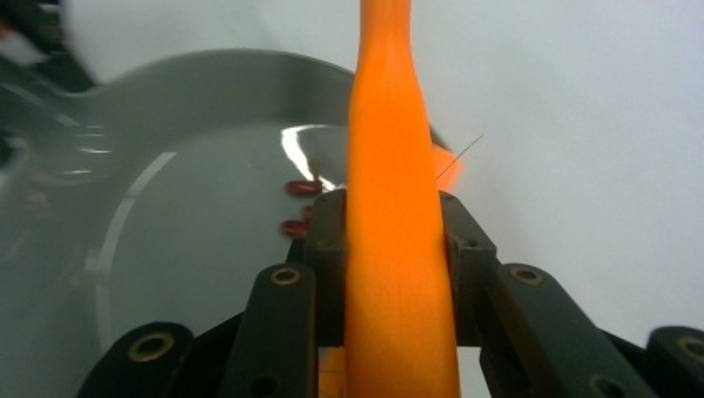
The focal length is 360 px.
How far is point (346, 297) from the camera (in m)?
0.080
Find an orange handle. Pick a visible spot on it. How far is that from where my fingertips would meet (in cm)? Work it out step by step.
Where the fingertips would meet: pixel (379, 219), depth: about 11.2 cm
Orange handle: pixel (399, 322), depth: about 7.3 cm
Forward = object depth - fingertip depth = 7.3 - 11.2 = -3.9 cm
Right of the fingertips: about 0.1 cm
Down from the fingertips: about 1.9 cm
Total distance = sqrt(forward^2 + right^2 + down^2) = sqrt((-3.9)^2 + 0.1^2 + 1.9^2) = 4.3 cm
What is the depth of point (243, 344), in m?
0.054
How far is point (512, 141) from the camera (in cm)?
18.6
